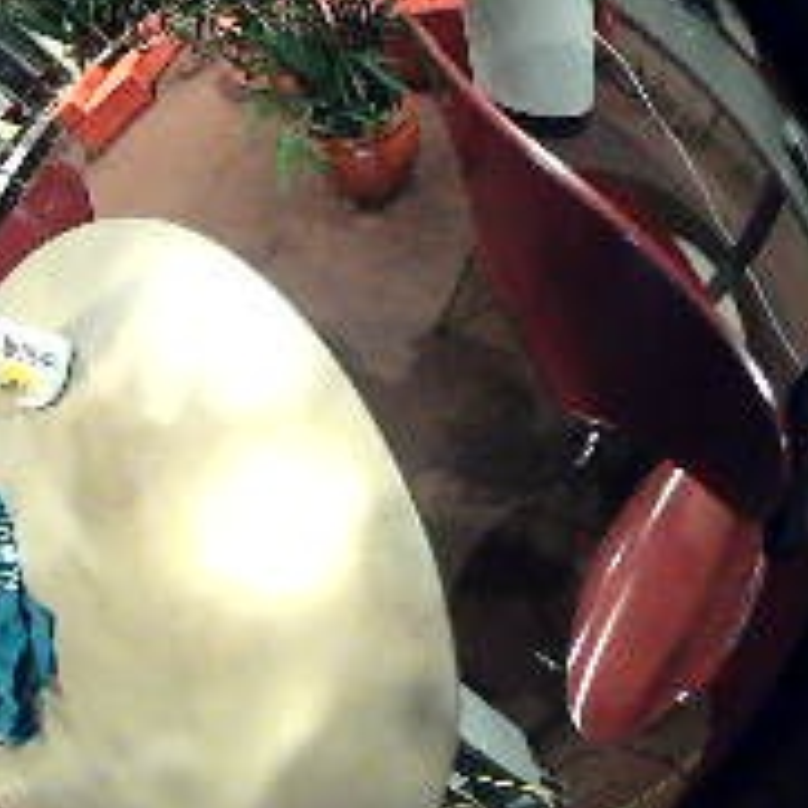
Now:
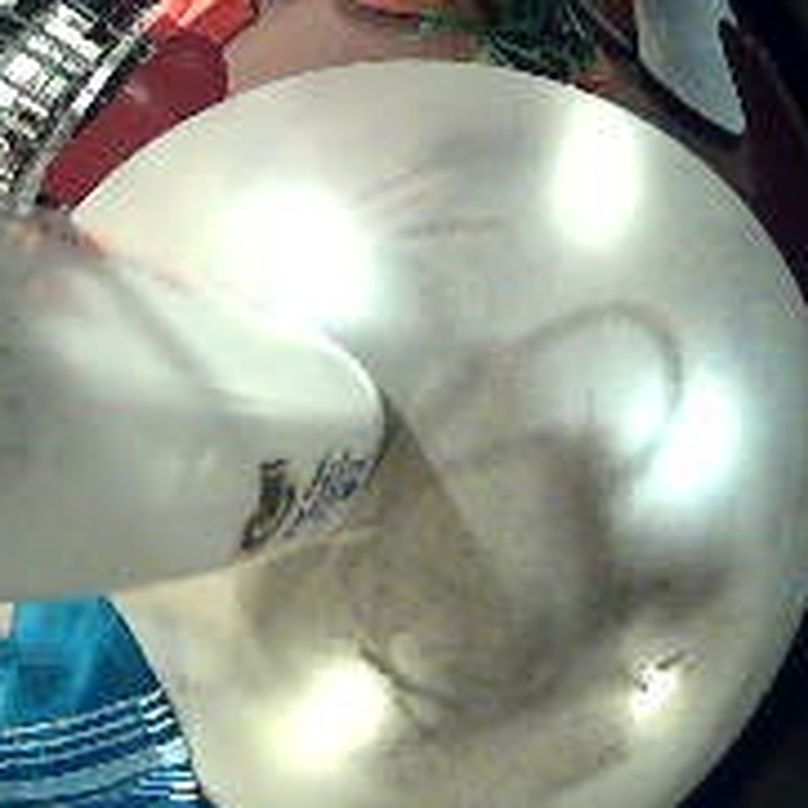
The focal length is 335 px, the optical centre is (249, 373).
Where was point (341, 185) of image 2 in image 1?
[71, 291]
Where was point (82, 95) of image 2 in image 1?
out of view
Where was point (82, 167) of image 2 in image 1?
out of view
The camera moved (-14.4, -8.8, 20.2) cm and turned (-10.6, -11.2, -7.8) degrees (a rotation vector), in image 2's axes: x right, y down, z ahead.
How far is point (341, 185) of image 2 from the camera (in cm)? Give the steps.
In image 1: (71, 291)
Lens distortion: too large to triangulate
Estimated depth ≈ 12.7 cm
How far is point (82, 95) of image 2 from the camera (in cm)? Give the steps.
In image 1: out of view, so can't triangulate
Estimated depth ≈ 346.4 cm
